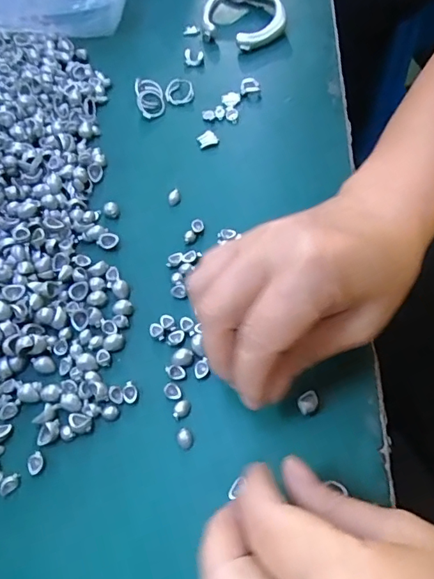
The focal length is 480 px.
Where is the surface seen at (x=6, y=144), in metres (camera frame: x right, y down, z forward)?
(-0.140, -0.098, 0.335)

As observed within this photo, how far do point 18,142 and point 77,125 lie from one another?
0.046 m

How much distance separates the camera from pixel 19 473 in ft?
0.818

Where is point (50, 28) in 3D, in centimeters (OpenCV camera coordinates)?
(-13.2, -21.0, 39.8)

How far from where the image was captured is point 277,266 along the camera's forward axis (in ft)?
0.654

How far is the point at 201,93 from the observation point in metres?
0.373

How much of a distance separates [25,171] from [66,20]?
0.492 ft

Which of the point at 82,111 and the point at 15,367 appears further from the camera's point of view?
the point at 82,111

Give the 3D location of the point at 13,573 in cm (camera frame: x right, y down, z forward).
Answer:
(-9.3, 13.2, 22.9)

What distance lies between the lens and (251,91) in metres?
0.362

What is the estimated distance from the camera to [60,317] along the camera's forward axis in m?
0.286

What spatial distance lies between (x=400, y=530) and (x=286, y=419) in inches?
3.38

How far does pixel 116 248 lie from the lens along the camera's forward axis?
31.0cm

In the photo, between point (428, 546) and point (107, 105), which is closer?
point (428, 546)

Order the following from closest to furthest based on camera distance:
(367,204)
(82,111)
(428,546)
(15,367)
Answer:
(428,546)
(367,204)
(15,367)
(82,111)

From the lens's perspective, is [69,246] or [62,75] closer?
[69,246]

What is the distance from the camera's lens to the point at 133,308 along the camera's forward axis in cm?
28.9

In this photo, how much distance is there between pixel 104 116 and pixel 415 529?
0.336m

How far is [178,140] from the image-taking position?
13.79 inches

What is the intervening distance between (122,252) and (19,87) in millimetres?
155

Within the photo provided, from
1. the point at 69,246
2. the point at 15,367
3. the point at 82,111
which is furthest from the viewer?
the point at 82,111

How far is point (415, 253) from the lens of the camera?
0.223 m

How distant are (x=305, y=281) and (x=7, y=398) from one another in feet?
0.586
